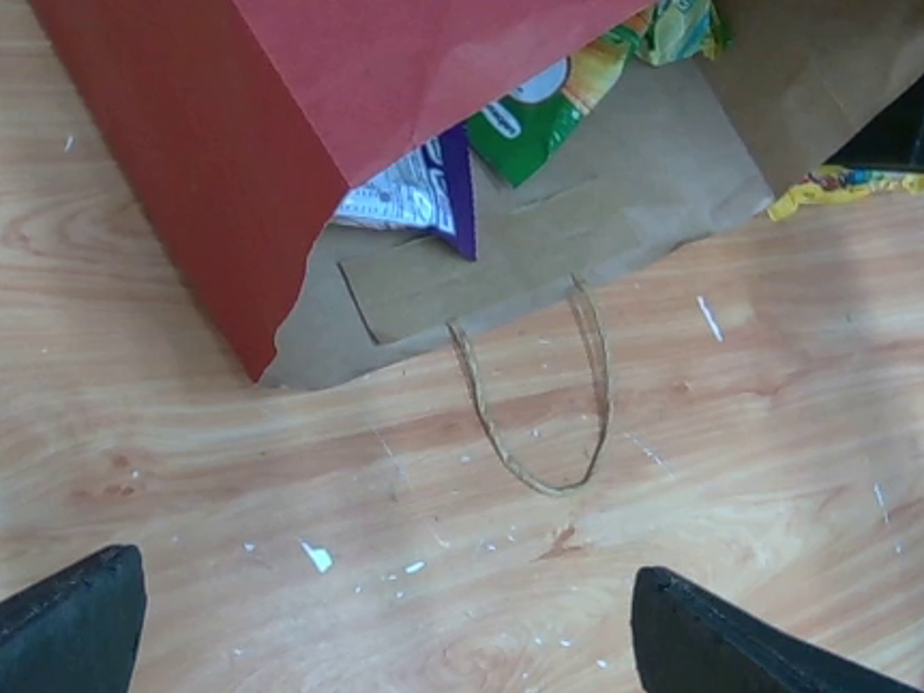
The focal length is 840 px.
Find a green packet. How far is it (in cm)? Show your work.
Pixel: (519, 129)
Edge pixels: (483, 158), (713, 8)
Size in the image = √((713 - 483)² + (158 - 8)²) = 275 px
Physical size ≈ 13.3 cm
Distance from the camera = focal length × physical size / size in the image = 840 × 13.3 / 275 = 40.6 cm
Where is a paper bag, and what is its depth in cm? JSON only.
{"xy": [249, 78], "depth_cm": 20.9}
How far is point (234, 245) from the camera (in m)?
0.262
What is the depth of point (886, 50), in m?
0.345
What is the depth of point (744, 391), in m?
0.444
